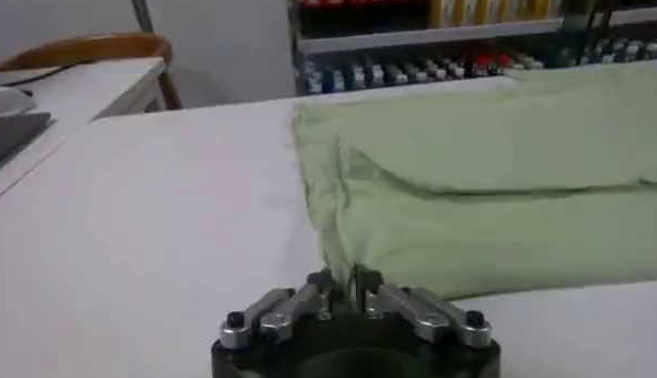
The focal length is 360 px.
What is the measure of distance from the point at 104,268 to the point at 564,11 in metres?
1.517

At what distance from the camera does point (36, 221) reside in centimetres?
30.6

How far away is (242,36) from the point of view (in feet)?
5.447

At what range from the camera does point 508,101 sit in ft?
1.523

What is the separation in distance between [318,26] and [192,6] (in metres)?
0.744

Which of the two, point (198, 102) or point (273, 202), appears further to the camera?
point (198, 102)

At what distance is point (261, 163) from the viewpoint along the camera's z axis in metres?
0.369

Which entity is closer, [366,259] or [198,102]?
[366,259]

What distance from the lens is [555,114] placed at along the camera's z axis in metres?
0.424

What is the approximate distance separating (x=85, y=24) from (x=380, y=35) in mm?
1336

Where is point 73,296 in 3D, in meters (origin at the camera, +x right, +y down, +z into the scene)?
(-0.168, 0.071, 0.233)

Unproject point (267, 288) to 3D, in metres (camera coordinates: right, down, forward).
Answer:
(-0.039, 0.064, 0.231)

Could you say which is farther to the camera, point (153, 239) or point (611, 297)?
point (153, 239)

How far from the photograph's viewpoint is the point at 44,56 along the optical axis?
4.120 ft

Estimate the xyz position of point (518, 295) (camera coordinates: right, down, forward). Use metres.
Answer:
(0.113, 0.063, 0.215)

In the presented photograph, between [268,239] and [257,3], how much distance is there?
5.226 ft

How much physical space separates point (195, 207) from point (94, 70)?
652 millimetres

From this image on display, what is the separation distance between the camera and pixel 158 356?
0.194 meters

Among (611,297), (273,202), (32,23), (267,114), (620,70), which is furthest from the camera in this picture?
(32,23)

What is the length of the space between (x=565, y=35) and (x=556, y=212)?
128.1cm

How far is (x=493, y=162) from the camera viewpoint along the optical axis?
34.2cm

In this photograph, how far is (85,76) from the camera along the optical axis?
0.724 metres

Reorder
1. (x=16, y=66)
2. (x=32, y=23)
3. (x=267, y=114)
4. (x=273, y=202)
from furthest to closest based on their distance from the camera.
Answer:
(x=32, y=23) → (x=16, y=66) → (x=267, y=114) → (x=273, y=202)
